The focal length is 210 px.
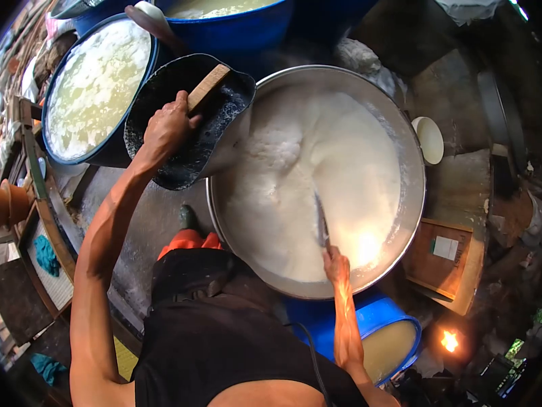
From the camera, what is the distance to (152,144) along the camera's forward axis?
296 mm

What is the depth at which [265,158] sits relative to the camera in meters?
0.682

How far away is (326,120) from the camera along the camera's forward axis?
730mm

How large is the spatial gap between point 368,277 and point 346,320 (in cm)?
28.2

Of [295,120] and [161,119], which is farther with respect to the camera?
[295,120]

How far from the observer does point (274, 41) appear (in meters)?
0.528

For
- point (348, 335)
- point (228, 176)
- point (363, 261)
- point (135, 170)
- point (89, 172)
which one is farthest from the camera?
point (89, 172)

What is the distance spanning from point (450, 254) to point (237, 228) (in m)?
1.517

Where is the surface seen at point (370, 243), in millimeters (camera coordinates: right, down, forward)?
(421, 169, 793)

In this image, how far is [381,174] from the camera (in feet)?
2.596

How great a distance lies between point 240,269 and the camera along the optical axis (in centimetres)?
48.6

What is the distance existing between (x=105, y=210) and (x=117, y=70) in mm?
492

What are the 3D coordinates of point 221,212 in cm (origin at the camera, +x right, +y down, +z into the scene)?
(-16.7, 2.9, 68.7)

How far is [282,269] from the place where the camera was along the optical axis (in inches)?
28.40

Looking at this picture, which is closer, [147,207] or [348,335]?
[348,335]

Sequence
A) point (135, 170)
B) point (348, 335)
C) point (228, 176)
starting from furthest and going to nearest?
point (228, 176)
point (348, 335)
point (135, 170)

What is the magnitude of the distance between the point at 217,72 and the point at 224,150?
166 mm

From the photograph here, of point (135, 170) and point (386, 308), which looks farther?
point (386, 308)

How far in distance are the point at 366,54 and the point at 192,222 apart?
69.17 inches

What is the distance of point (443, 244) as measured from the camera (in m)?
1.149

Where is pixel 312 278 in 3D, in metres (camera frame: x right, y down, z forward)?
(0.159, 0.288, 0.747)

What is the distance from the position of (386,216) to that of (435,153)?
68.7 centimetres

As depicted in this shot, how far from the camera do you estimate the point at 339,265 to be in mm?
579
